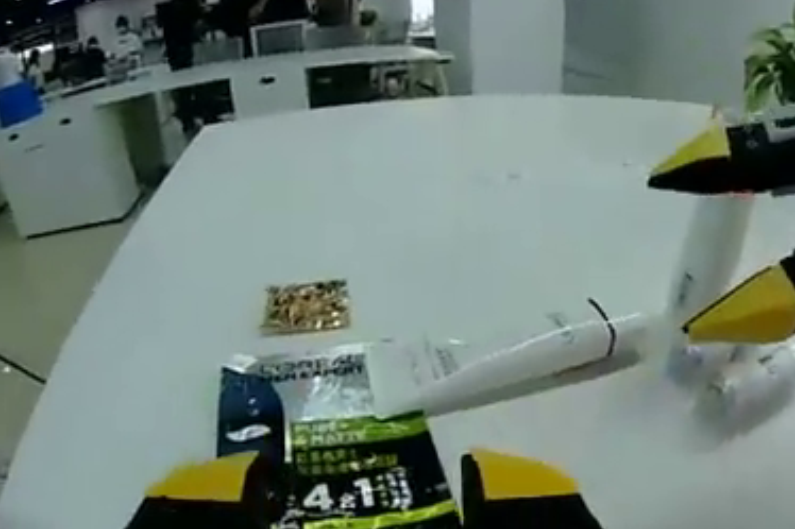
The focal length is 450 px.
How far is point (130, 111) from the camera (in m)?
2.41
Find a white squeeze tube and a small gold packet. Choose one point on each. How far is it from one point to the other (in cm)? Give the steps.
White squeeze tube: pixel (574, 345), depth ≈ 24.8 cm
Small gold packet: pixel (296, 306), depth ≈ 34.1 cm
Gap in the image plane ≈ 18.0 cm
Depth gap = 34.1 − 24.8 = 9.3 cm
Straight-line distance = √(gap in the image plane² + depth gap²) = √(18.0² + 9.3²) = 20.3 cm
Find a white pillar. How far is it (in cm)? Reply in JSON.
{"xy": [498, 15], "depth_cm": 219.5}
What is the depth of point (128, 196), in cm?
238.3
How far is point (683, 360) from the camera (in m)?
0.24
